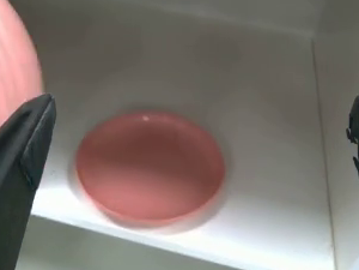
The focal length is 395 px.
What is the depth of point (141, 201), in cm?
40.5
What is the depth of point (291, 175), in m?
0.46
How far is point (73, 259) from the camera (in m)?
0.65
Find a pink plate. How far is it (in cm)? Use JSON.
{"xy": [151, 167], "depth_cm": 44.1}
